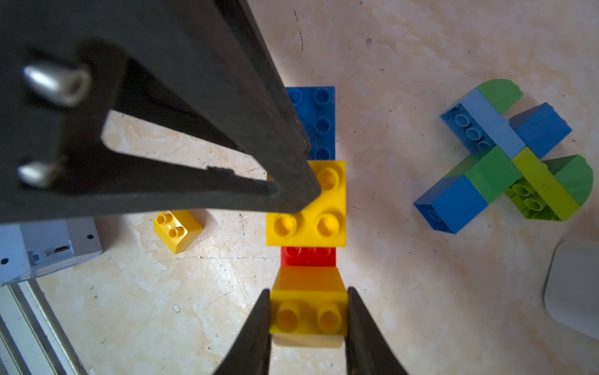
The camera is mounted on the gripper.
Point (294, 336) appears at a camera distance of 8 centimeters.
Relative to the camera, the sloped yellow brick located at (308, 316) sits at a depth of 8 centimeters.
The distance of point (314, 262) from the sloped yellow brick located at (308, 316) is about 3 centimeters.
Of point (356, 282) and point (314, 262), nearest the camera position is point (314, 262).
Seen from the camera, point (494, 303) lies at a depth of 20 centimeters.
